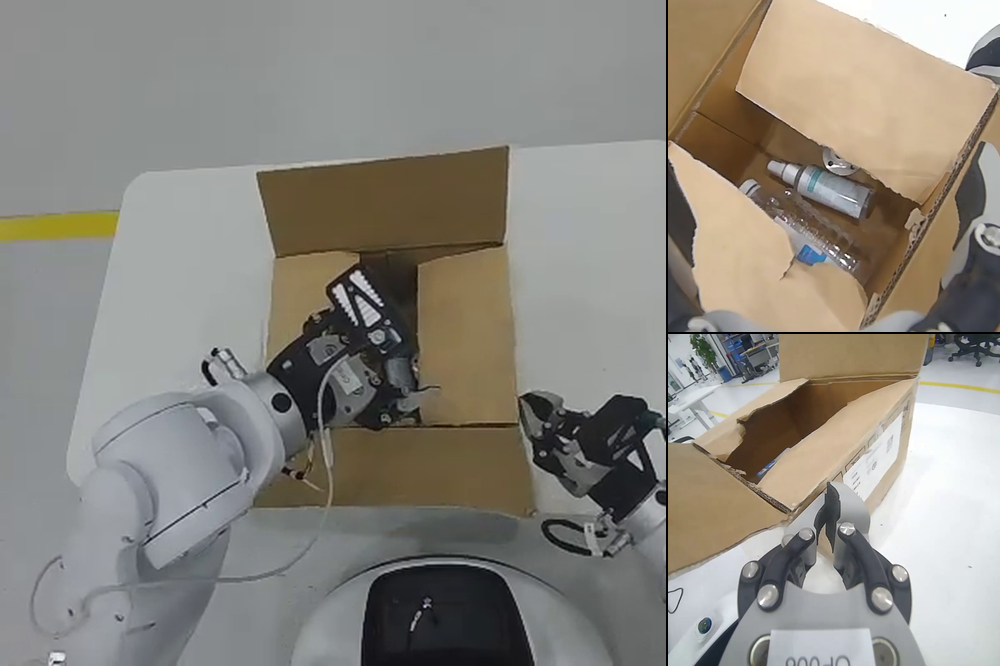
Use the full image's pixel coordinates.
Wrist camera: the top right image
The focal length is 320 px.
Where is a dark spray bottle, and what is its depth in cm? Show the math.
Pixel: (832, 191)
Endpoints: (768, 164), (870, 206)
Size in pixels = √((870 − 768)² + (206 − 164)²) = 110 px
Actual size ≈ 14.1 cm
Depth = focal length × actual size ÷ size in pixels = 320 × 14.1 ÷ 110 = 41.0 cm
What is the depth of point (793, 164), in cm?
41.7
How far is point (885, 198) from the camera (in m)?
0.394
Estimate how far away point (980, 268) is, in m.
0.074
